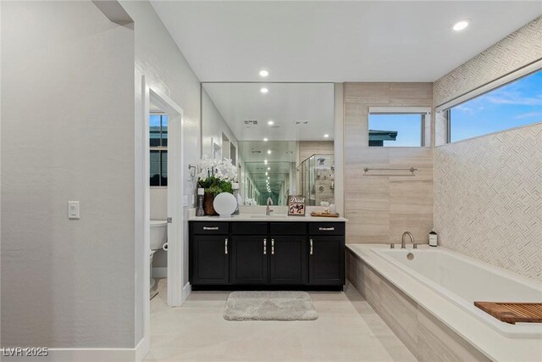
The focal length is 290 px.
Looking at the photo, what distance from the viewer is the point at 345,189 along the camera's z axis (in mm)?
3865

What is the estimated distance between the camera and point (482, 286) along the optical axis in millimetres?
2742

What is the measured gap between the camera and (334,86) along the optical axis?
3885 mm

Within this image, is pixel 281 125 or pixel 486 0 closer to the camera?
pixel 486 0

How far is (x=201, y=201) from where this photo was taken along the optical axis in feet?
11.9

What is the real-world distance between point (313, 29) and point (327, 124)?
156 cm

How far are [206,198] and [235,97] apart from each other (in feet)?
4.63

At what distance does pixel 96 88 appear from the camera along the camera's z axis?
1.98 m

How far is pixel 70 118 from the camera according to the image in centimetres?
199

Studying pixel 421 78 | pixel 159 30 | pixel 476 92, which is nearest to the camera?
pixel 159 30

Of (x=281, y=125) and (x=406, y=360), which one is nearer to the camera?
(x=406, y=360)

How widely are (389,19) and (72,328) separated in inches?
129

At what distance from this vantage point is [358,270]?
3.37 meters

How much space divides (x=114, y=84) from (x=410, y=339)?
9.07 feet

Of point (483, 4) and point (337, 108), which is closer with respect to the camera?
point (483, 4)

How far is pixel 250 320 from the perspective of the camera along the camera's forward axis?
8.80 ft

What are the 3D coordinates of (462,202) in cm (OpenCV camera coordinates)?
(212, 23, 326)

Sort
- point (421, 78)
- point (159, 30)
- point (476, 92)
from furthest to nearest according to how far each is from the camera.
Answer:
point (421, 78) → point (476, 92) → point (159, 30)

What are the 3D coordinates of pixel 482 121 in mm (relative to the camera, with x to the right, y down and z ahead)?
(2190, -614, 3057)

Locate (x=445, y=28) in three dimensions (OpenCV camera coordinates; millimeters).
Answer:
(1492, -1300, 2516)

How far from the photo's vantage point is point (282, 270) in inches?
133

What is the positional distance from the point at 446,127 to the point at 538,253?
5.95 feet

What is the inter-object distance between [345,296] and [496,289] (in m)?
1.38
